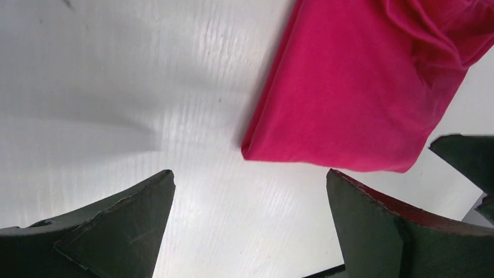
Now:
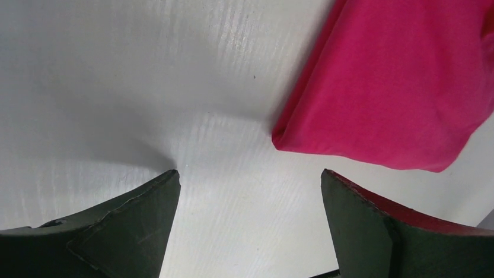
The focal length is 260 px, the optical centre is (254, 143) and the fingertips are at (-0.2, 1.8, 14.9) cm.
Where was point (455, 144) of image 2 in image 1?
[412, 146]
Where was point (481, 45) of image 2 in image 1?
[414, 64]
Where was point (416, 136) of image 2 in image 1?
[372, 141]
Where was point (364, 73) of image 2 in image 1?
[314, 91]
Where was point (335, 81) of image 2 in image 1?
[289, 100]
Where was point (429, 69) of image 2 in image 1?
[373, 84]
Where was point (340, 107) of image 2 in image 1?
[297, 121]
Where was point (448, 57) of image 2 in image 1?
[388, 74]
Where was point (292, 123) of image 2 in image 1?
[256, 136]
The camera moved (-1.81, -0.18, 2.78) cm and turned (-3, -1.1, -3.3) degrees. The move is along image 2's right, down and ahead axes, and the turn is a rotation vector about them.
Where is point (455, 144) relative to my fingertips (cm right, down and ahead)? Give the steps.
Same point in image 1: (412, 146)
Lens distortion: small
Corrected for the turn = (412, 146) rotated by (3, 1.1, 3.3) degrees = (419, 142)
Shift in x = 419 - 455 = -36 px
Pixels from centre = 419 - 254 = 165 px
Depth = (focal length * move right - pixels from centre * move ahead) / shift = (260 * (-1.81) - 165 * 2.78) / (-36) = (-470.6 - 458.7) / (-36) = -929.3 / (-36) = 25.8 cm
Right of the camera: about 20.3 cm
Down from the camera: about 0.1 cm
Offset = (right, down, depth) - fingertips = (20.3, 0.1, 25.8) - (-0.2, 1.8, 14.9) = (20.5, -1.7, 10.9) cm
Is that point where the fingertips would close? no
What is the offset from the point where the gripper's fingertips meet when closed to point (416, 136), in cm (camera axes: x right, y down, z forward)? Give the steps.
Same point in image 1: (372, 141)
Lens distortion: small
Corrected for the turn = (372, 141) rotated by (3, 1.1, 3.3) degrees = (379, 134)
Shift in x = 379 - 416 = -37 px
Pixels from centre = 379 - 254 = 125 px
Depth = (focal length * move right - pixels from centre * move ahead) / shift = (260 * (-1.81) - 125 * 2.78) / (-37) = (-470.6 - 347.5) / (-37) = -818.1 / (-37) = 22.1 cm
Right of the camera: about 13.9 cm
Down from the camera: about -0.5 cm
Offset = (right, down, depth) - fingertips = (13.9, -0.5, 22.1) - (-0.2, 1.8, 14.9) = (14.1, -2.3, 7.2) cm
Is that point where the fingertips would close? no
